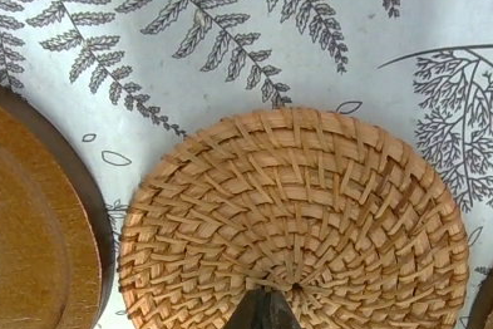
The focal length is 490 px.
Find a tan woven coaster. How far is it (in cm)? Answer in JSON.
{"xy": [310, 205], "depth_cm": 13.7}
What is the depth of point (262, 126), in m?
0.131
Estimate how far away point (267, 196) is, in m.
0.137
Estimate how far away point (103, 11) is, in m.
0.125
